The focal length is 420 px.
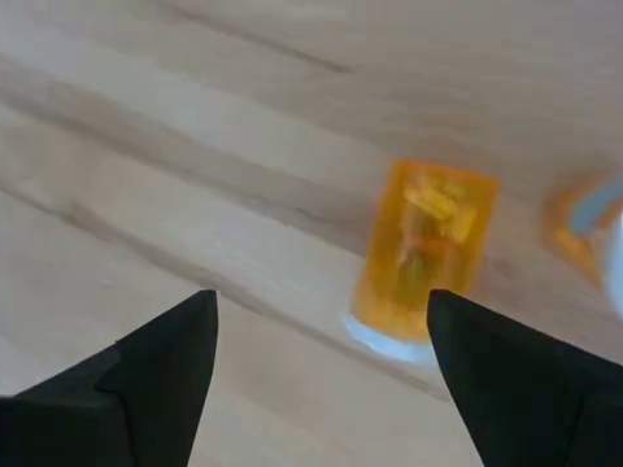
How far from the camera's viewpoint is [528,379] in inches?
2.79

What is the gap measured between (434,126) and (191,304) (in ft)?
0.410

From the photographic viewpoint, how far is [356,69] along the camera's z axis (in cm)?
17.7

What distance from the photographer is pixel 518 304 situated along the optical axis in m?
0.177

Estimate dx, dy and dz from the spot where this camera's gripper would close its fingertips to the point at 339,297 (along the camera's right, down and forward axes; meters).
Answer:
(0.009, 0.009, 0.085)

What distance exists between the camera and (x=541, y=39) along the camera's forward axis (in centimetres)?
16.1

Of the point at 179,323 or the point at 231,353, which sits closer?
the point at 179,323

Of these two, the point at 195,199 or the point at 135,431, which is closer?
the point at 135,431

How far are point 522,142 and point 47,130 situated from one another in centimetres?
23.2

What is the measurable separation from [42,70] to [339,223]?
177mm

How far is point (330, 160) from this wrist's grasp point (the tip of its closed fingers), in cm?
9.3

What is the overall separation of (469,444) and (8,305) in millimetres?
268

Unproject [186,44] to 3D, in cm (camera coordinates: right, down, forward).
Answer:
(-5.9, -8.8, 19.3)

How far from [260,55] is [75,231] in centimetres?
13.9

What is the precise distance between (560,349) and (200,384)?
0.231 feet

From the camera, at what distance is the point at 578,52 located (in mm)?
159

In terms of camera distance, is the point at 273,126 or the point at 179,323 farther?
the point at 273,126

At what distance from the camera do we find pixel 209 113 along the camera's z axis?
0.642 ft

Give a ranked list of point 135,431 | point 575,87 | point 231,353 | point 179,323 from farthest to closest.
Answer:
point 231,353 → point 575,87 → point 179,323 → point 135,431

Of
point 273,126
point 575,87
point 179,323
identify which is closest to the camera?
point 179,323

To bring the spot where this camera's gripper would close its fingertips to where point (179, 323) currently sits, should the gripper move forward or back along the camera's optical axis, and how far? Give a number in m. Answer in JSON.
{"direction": "back", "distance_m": 0.026}

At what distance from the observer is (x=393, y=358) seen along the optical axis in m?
0.193

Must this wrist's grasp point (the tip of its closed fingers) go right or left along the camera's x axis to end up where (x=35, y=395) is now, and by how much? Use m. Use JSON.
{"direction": "left", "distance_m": 0.042}

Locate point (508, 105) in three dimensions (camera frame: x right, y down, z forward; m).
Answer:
(0.076, -0.049, 0.167)

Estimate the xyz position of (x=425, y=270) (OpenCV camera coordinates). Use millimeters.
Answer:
(43, 14, 162)

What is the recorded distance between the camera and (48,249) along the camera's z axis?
23.1cm

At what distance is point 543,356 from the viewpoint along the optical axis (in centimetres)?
7.1
